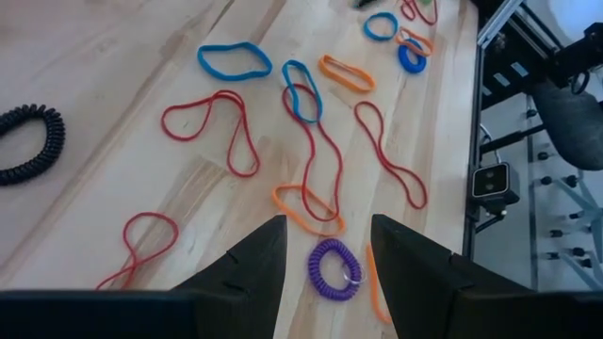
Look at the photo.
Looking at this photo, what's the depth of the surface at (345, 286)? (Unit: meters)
0.273
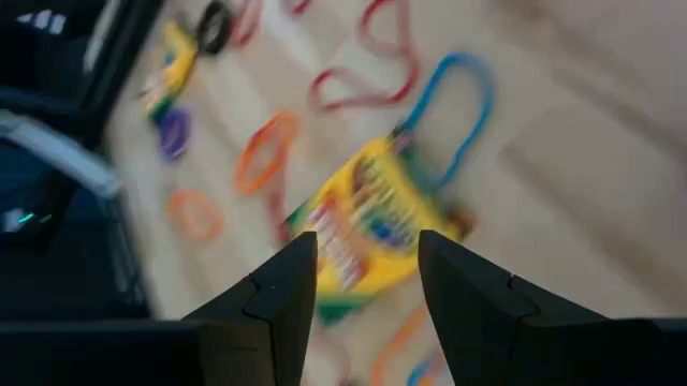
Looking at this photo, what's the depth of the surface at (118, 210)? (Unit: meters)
0.428
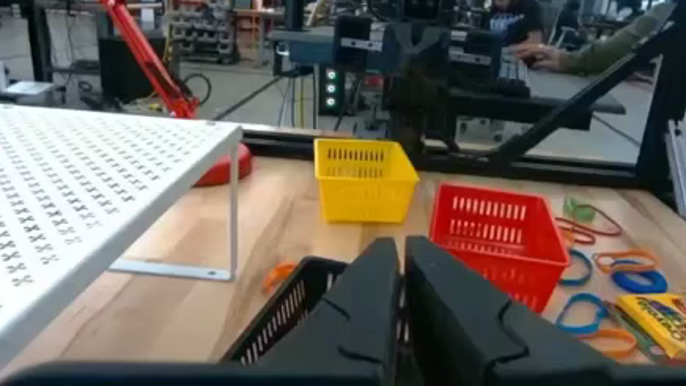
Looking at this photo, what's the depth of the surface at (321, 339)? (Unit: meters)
0.064
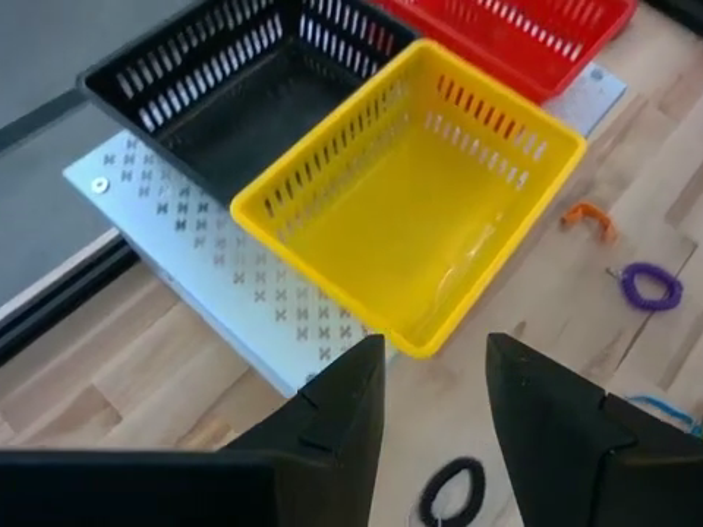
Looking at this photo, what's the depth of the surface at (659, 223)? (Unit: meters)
0.444
